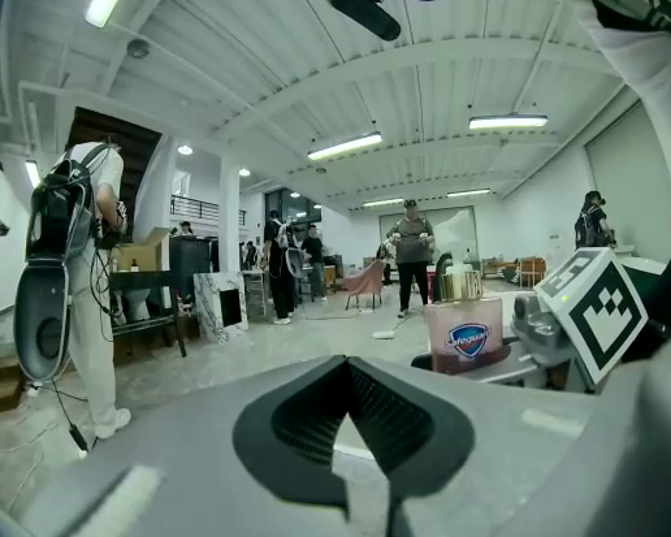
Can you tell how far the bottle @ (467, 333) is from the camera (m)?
0.139 m
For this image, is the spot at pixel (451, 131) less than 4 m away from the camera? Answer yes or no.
Yes
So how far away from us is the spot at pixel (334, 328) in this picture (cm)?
235.8 cm
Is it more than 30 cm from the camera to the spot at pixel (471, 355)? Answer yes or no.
No
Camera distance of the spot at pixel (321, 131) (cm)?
257.2 cm
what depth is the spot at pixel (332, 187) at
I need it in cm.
456.8 cm
